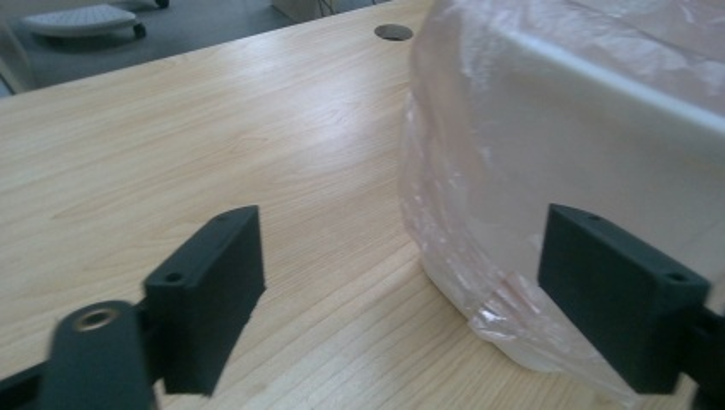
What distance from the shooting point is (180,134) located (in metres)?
0.311

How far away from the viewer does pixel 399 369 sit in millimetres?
191

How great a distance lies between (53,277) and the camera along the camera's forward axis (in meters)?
0.217

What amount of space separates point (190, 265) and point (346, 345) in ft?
0.476

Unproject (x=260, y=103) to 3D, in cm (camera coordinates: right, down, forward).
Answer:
(-9.5, -9.5, 34.7)

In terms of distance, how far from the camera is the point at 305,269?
22.8cm

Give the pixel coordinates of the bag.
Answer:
(479, 212)

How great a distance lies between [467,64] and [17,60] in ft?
5.871

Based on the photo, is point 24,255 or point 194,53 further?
point 194,53

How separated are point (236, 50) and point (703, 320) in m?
0.448

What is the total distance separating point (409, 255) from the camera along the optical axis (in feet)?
0.783

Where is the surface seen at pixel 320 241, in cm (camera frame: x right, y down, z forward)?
(-2.7, 2.5, 24.3)

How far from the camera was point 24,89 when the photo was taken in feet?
3.884

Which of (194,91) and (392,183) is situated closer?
(392,183)

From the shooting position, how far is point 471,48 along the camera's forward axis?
11.7 cm

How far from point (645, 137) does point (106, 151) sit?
0.340m

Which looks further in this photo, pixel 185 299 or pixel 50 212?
pixel 50 212

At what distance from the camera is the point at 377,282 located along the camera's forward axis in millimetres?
224
